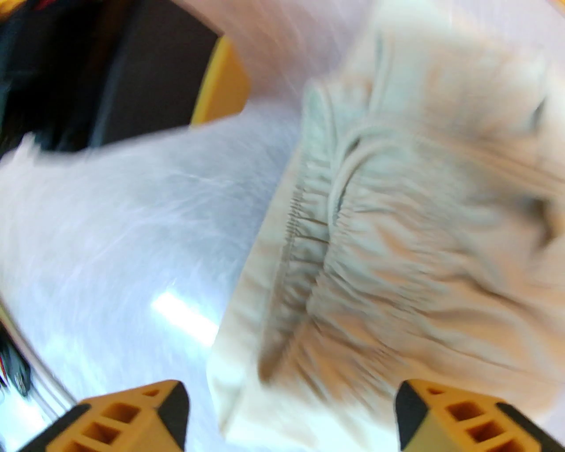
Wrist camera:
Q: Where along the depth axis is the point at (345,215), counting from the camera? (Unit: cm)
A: approx. 15.4 cm
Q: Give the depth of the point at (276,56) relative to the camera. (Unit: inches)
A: approx. 6.6 in
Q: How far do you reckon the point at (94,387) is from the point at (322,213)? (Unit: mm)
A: approx. 225 mm
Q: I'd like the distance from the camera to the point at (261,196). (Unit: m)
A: approx. 0.168 m
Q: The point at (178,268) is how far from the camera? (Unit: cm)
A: approx. 17.2 cm
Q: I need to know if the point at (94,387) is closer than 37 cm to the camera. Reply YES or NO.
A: YES
